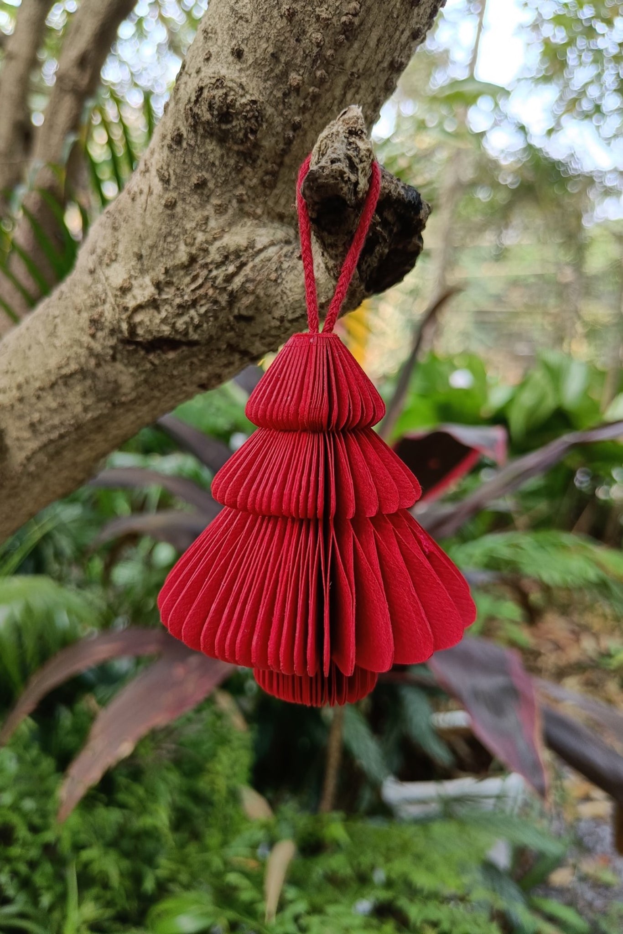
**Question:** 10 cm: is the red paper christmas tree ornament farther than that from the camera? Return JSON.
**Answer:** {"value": true}

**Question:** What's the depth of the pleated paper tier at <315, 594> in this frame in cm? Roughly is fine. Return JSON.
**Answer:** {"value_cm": 22}

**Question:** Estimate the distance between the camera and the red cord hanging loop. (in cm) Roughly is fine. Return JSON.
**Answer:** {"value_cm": 22}

